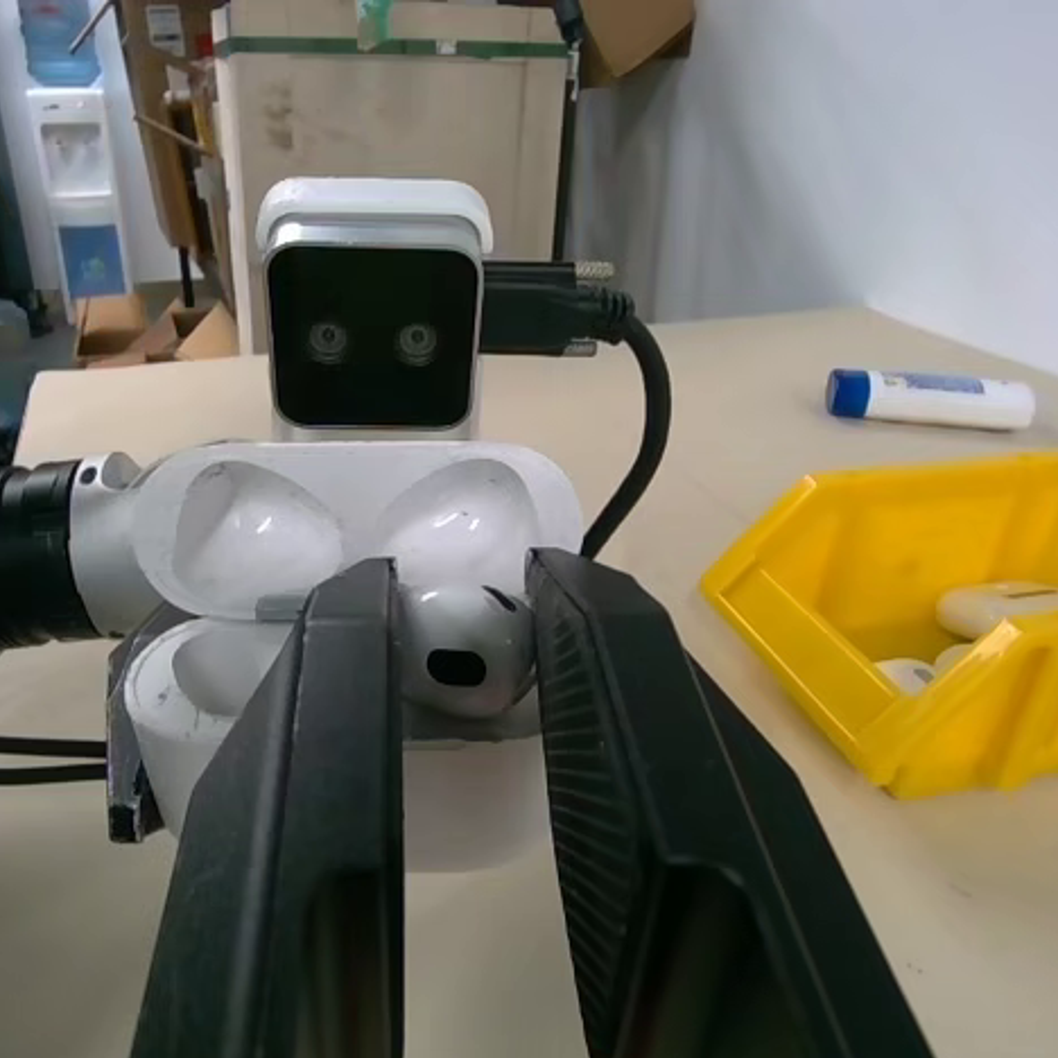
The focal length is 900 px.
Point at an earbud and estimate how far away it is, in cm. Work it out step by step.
Pixel: (466, 661)
Opposite edges: (467, 586), (467, 715)
Apparent size = 715 − 586 = 129 px
Physical size ≈ 1.5 cm
Depth = focal length × physical size ÷ apparent size = 900 × 1.5 ÷ 129 = 10.5 cm
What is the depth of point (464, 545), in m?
0.12
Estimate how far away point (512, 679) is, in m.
0.10
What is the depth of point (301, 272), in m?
0.16
